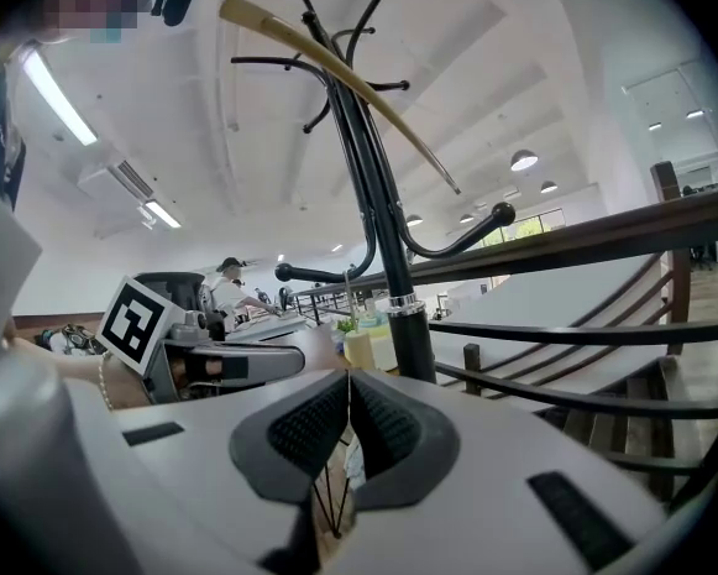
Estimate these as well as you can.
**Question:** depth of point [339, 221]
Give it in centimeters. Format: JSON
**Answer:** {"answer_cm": 456.2}

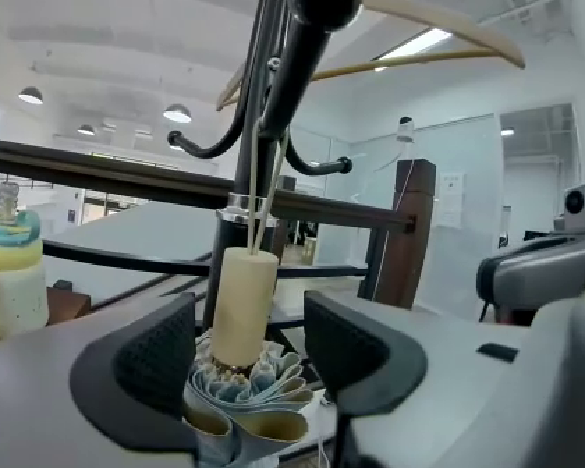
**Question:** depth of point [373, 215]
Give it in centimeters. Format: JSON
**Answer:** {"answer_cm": 74.9}

